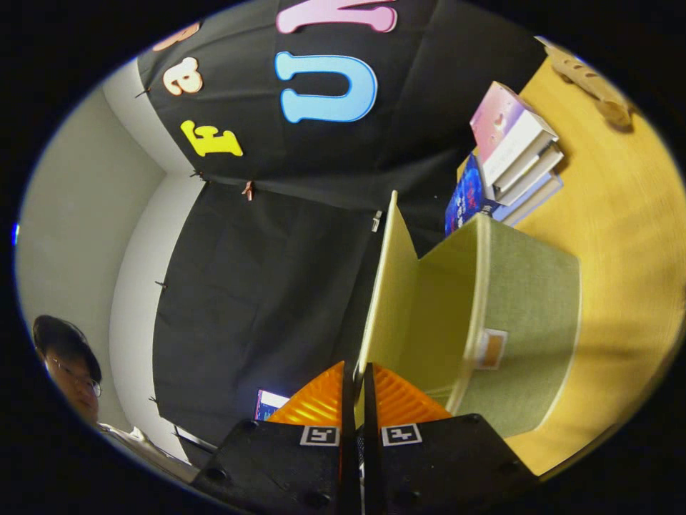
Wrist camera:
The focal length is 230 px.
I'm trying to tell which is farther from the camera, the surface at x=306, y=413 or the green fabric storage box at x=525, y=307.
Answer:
The green fabric storage box at x=525, y=307.
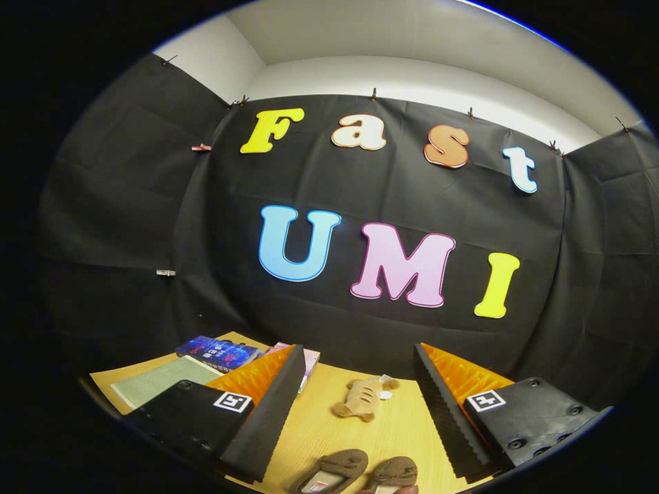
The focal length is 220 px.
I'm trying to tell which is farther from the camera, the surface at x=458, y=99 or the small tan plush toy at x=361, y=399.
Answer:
The surface at x=458, y=99.
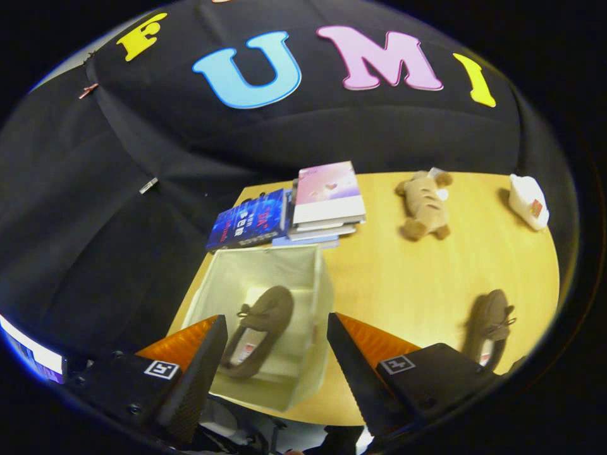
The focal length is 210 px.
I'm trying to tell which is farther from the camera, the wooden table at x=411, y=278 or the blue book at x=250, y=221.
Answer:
The blue book.
